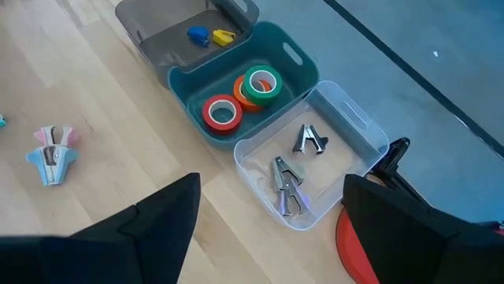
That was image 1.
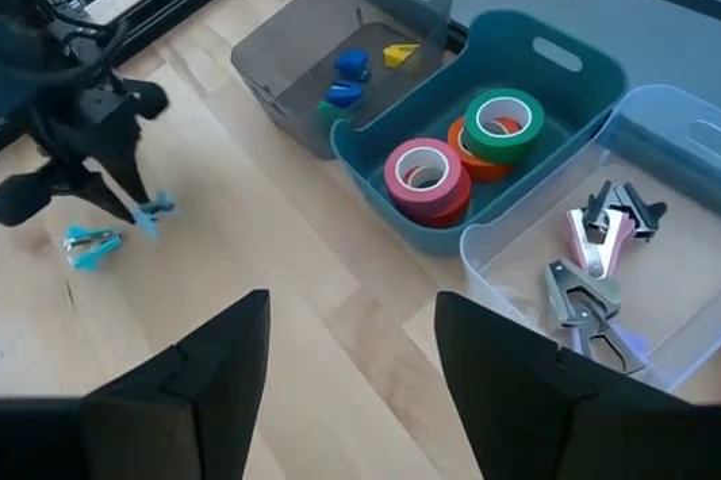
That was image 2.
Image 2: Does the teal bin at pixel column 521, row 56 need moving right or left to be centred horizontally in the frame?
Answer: left
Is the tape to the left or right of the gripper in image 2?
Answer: right
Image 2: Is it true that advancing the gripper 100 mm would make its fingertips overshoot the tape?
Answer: No
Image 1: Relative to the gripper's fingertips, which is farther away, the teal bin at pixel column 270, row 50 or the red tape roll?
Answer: teal bin
